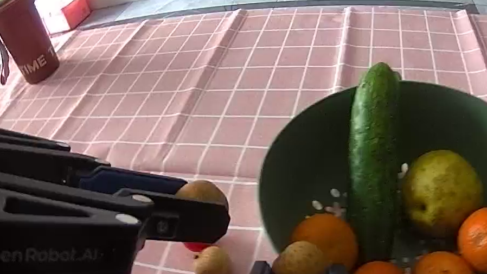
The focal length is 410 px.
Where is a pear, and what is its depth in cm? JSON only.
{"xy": [442, 193], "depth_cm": 25.8}
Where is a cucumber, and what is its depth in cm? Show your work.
Location: (375, 157)
Endpoints: (349, 163), (402, 164)
Size in pixels = sqrt((402 - 349)^2 + (164 - 163)^2) = 53 px
Real size ≈ 3.7 cm
Distance from the camera = focal length * real size / size in pixels = 410 * 3.7 / 53 = 28.6 cm
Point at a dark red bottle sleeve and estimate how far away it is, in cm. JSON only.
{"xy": [27, 36], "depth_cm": 50.0}
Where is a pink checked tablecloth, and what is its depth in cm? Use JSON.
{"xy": [175, 71], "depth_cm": 49.8}
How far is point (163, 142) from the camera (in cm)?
40.2
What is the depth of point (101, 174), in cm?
15.1
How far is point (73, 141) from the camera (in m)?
0.428
